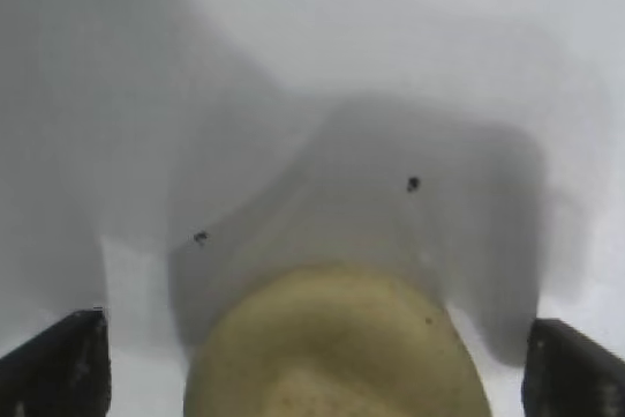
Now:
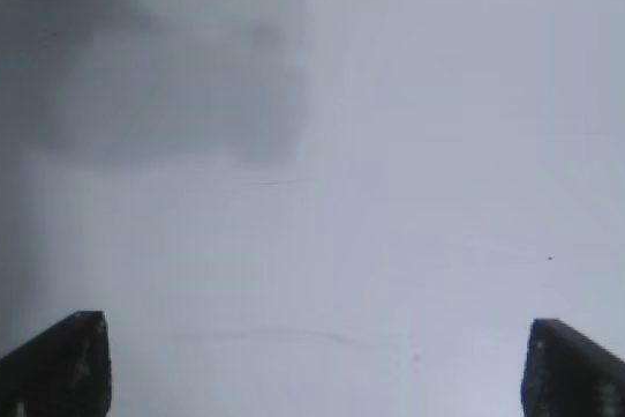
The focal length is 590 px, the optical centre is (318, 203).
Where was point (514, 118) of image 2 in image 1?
out of view
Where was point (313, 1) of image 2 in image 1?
out of view
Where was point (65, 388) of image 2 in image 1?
on the gripper
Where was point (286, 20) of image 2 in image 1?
out of view
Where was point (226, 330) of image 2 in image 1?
out of view
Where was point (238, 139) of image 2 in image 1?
out of view
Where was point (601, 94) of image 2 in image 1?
out of view
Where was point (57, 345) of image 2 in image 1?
on the gripper
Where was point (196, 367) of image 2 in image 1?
out of view
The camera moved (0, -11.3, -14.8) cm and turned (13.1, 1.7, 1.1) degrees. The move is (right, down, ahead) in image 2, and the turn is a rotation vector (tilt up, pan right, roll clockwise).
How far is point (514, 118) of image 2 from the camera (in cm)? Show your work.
Match in image 1: out of view, so can't triangulate
Depth ≈ 27.6 cm
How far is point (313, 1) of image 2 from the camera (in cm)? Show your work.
Match in image 1: out of view, so can't triangulate
Depth ≈ 27.7 cm
